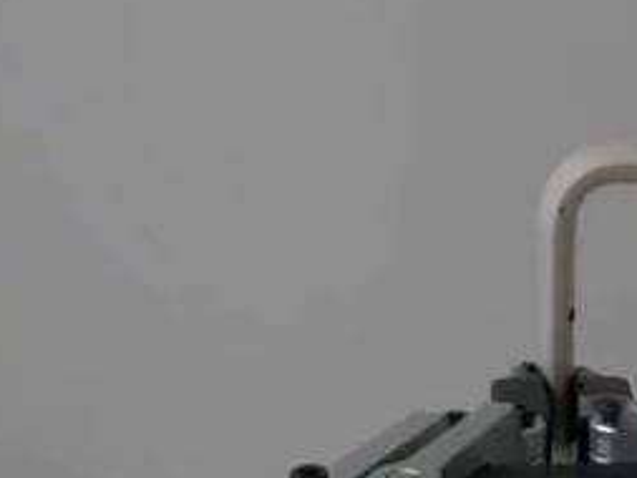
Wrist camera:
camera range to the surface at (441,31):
525 millimetres.
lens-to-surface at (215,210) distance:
606 millimetres.
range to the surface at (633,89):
499 millimetres.
